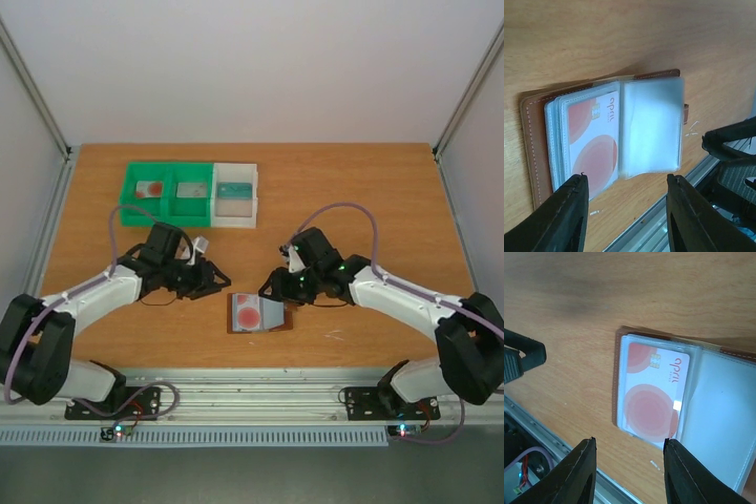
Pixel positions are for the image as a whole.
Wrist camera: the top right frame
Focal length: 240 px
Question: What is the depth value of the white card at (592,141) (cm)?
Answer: 18

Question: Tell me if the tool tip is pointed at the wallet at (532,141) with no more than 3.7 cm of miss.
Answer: no

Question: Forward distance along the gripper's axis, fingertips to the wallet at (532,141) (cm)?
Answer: 5

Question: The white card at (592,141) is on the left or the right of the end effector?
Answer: left

